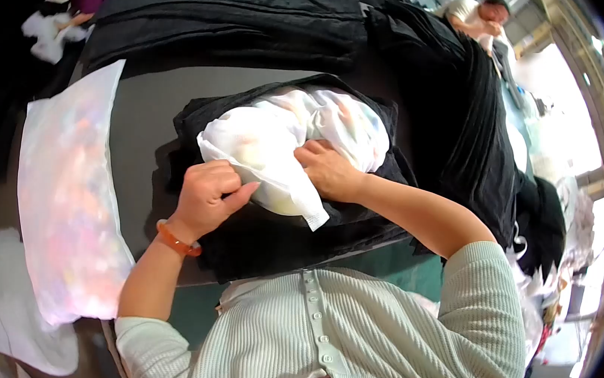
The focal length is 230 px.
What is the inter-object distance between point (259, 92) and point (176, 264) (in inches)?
11.53

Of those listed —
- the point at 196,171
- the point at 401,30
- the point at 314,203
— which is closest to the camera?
the point at 196,171

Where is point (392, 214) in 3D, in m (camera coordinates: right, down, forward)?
(0.136, 0.038, 0.326)

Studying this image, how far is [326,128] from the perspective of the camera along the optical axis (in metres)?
0.384

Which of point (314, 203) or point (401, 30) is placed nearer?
point (314, 203)

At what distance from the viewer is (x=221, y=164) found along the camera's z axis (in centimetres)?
25.8

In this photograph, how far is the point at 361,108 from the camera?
0.401 metres

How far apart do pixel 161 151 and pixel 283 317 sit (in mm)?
428

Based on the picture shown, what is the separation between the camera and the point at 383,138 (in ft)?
1.396

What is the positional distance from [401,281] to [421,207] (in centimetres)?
158.6

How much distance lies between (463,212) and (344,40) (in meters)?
0.622

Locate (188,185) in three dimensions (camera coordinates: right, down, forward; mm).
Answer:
(-118, -4, 219)

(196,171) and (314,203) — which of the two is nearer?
(196,171)

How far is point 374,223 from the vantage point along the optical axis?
1.723ft

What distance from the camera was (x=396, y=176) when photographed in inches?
19.00

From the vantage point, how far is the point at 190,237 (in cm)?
24.6

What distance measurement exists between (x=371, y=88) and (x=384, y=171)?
46.4 centimetres

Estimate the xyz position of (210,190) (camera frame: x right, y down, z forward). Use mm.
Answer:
(-92, 1, 219)

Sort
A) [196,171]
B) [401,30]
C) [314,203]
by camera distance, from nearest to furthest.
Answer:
[196,171] < [314,203] < [401,30]

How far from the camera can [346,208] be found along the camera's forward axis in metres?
0.483

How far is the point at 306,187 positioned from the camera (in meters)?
0.278

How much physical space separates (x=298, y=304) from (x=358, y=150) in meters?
0.268
